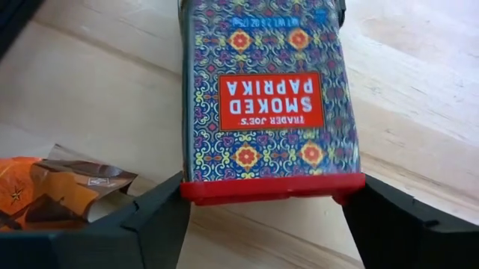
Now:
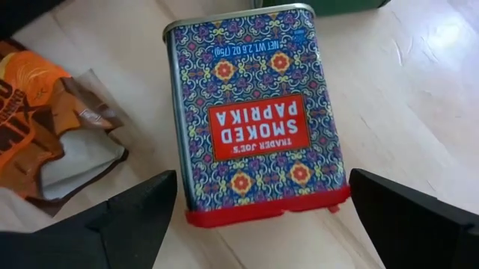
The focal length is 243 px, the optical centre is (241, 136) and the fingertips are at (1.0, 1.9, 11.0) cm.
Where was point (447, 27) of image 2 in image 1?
out of view
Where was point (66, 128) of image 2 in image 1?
[89, 202]
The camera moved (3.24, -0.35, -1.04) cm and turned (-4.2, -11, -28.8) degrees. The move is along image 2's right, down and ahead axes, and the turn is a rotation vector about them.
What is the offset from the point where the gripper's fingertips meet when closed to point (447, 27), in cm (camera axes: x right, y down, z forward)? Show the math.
In image 1: out of view, so can't triangulate
Depth: about 14.7 cm
Right of the camera: about 12.6 cm
Down from the camera: about -6.7 cm
Offset = (right, down, depth) - fingertips = (12.6, -6.7, 14.7) - (1.0, 1.9, 11.0) = (11.6, -8.6, 3.7) cm
Would the fingertips close on that exact spot? no
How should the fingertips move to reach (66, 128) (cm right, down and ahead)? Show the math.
In image 1: (89, 202)
Lens distortion: small
Corrected for the turn = (89, 202) rotated by (4.2, 11, 28.8) degrees = (140, 117)
Disparity in x = 140 - 66 = 74 px
Pixels from centre = 140 - 241 = -101 px
Depth = (focal length * move right - pixels from centre * move ahead) / disparity = (243 * 3.24 - (-101) * (-1.04)) / 74 = (787.32 - 105.04) / 74 = 682.28 / 74 = 9.2 cm
Right of the camera = (x - centre x) * depth / focal length = (66 - 241) * 9.2 / 243 = -6.6 cm
Down from the camera = (y - centre y) * depth / focal length = (128 - 136) * 9.2 / 243 = -0.3 cm
Offset = (right, down, depth) - fingertips = (-6.6, -0.3, 9.2) - (1.0, 1.9, 11.0) = (-7.6, -2.2, -1.8) cm
Would the fingertips close on that exact spot? no
